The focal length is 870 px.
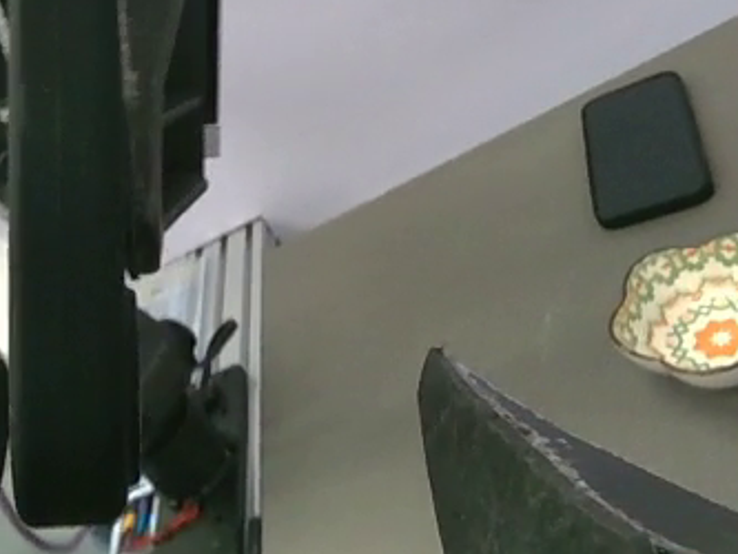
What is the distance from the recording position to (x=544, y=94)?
798mm

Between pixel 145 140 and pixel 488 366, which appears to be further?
pixel 488 366

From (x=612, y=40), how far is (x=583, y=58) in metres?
0.027

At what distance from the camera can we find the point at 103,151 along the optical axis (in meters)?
0.091

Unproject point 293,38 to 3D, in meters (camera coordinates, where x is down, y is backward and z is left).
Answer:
(-0.207, -0.750, 0.066)

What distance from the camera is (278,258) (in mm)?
799

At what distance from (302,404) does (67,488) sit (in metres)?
0.560

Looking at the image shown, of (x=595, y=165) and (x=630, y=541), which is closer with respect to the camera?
(x=630, y=541)

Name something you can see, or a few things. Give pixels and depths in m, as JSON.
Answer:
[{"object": "phone", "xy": [646, 151], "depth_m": 0.643}, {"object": "small patterned bowl", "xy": [714, 309], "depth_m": 0.518}]

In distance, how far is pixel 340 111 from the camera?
2.609 feet

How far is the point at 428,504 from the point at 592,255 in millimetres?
205

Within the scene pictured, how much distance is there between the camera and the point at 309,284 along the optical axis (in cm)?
74.6

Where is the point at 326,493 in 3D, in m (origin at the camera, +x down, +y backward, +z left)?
(0.140, -0.569, 0.028)

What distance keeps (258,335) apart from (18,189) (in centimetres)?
64.4

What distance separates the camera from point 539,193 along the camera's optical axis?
26.97 inches

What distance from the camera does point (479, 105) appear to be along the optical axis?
800mm

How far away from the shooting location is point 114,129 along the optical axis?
0.303 ft

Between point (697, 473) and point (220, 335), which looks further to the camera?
point (220, 335)
